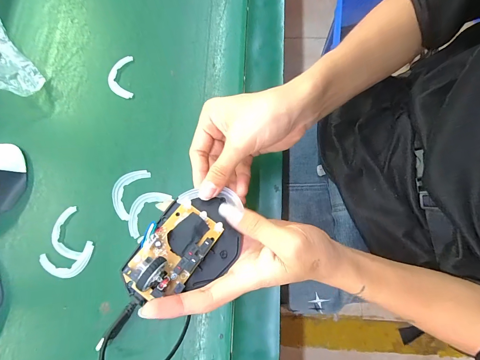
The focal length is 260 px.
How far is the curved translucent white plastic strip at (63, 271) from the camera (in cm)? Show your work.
Edge pixels: (39, 262), (94, 246)
True span ≈ 6.7 cm
Span in pixels = √((94 − 39)² + (262 − 246)²) = 57 px
Distance = focal length × true span / span in pixels = 260 × 6.7 / 57 = 30.6 cm
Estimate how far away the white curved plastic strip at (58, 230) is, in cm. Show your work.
Edge pixels: (70, 206), (74, 260)
True span ≈ 6.4 cm
Span in pixels = √((74 − 70)² + (260 − 206)²) = 54 px
Distance = focal length × true span / span in pixels = 260 × 6.4 / 54 = 30.8 cm
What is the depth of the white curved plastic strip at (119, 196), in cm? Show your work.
Edge pixels: (145, 170), (120, 218)
True span ≈ 6.8 cm
Span in pixels = √((145 − 120)² + (218 − 170)²) = 54 px
Distance = focal length × true span / span in pixels = 260 × 6.8 / 54 = 32.7 cm
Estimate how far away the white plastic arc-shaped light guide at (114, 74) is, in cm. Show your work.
Edge pixels: (126, 56), (126, 99)
True span ≈ 6.0 cm
Span in pixels = 99 − 56 = 43 px
Distance = focal length × true span / span in pixels = 260 × 6.0 / 43 = 36.3 cm
